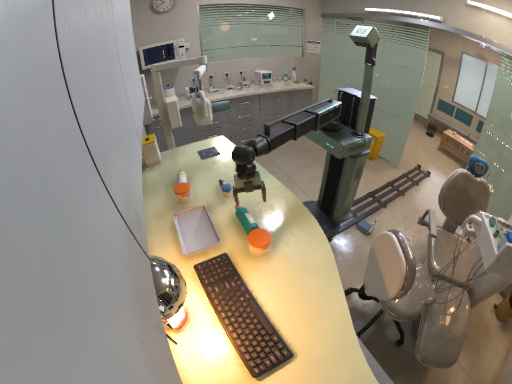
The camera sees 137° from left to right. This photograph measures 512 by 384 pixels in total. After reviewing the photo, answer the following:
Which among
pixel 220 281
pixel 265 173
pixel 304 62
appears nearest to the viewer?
pixel 220 281

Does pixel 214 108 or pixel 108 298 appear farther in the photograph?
pixel 214 108

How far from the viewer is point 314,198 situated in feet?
7.541

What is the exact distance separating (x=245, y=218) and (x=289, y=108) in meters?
2.653

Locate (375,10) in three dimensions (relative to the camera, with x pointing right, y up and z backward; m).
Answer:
(1.644, 2.497, -1.861)

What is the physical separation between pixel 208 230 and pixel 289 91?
2.673m

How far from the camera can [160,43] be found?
1.966 m

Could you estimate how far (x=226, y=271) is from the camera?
0.697 meters

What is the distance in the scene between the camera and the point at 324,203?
1.725m

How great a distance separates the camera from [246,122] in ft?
9.451

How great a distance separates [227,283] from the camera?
0.660 m

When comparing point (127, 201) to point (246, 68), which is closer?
point (127, 201)

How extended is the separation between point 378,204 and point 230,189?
6.117 feet

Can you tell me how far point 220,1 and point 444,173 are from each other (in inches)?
172.74

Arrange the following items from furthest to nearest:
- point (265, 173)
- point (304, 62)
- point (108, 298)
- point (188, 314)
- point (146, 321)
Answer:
point (304, 62) → point (265, 173) → point (188, 314) → point (146, 321) → point (108, 298)

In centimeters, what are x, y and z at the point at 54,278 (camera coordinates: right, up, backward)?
(-10.4, -4.5, -6.9)

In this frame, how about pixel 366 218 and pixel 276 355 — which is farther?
pixel 366 218

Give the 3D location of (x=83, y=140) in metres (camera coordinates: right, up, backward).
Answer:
(-0.168, 0.050, -0.157)

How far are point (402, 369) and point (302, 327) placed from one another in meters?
1.259

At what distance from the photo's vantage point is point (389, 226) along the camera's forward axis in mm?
1916

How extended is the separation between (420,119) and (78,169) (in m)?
6.626

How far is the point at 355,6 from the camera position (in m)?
2.115

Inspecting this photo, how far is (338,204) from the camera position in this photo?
1.574 metres
